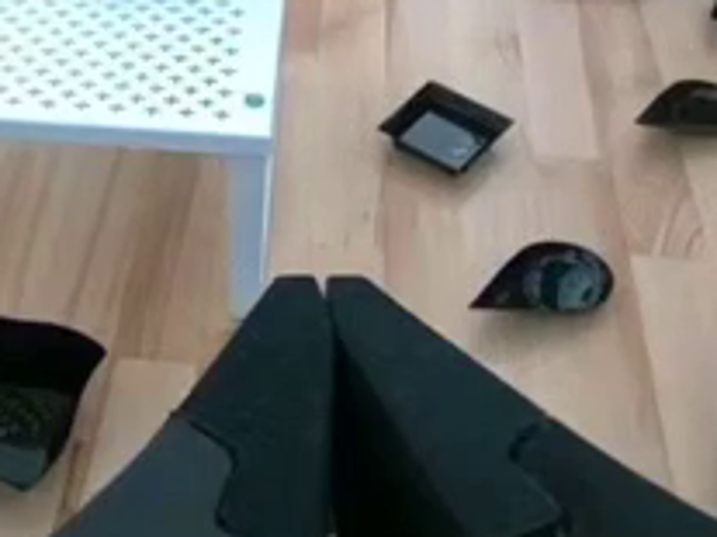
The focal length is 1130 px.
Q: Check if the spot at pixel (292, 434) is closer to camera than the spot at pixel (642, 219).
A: Yes.
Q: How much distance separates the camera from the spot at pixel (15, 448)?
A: 50.7 cm.
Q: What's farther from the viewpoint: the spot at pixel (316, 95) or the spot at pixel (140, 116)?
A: The spot at pixel (316, 95).
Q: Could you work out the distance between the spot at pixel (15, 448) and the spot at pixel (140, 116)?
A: 16.1 cm.
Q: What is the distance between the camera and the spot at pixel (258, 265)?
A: 56.1 cm.
